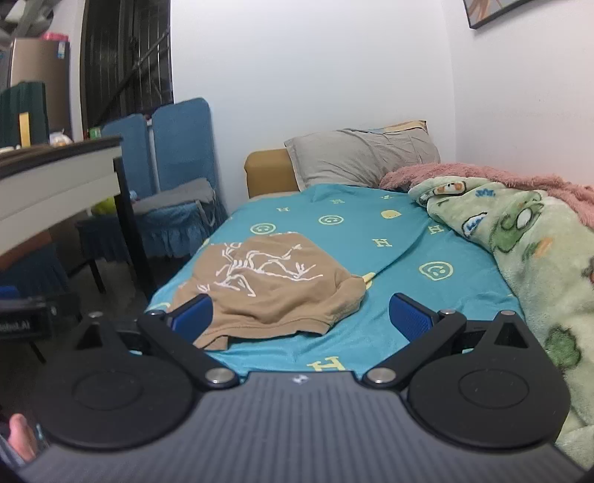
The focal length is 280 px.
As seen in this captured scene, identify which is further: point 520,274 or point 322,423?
point 520,274

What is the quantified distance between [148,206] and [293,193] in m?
0.665

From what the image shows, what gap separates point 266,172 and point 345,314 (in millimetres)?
967

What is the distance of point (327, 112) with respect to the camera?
4.171 ft

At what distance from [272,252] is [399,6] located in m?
1.435

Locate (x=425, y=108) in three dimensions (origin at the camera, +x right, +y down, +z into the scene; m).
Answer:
(0.632, -0.629, 1.217)

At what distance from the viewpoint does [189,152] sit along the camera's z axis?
4.415 ft

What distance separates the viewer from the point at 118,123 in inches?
50.67

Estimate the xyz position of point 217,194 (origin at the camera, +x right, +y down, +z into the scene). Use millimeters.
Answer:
(-463, -202, 1456)

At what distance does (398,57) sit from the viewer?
1.137 meters

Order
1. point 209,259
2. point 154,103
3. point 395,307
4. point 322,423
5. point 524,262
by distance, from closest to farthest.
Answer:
point 322,423, point 395,307, point 524,262, point 209,259, point 154,103

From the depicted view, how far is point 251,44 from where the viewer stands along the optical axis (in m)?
1.172

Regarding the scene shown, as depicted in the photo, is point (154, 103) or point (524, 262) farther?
point (154, 103)

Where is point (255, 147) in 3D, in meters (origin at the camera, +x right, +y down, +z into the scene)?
(-0.238, -0.429, 1.361)

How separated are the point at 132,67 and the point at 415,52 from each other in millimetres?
1717

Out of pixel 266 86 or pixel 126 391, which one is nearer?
pixel 126 391

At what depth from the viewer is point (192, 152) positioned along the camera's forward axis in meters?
1.347

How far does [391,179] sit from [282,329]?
0.870 m

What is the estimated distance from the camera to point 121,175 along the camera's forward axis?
767 mm

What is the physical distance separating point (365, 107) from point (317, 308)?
3.806 ft

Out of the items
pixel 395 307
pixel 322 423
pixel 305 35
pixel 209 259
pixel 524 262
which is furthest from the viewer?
pixel 305 35

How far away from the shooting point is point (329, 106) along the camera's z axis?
1.261m

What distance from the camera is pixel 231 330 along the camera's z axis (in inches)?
14.22
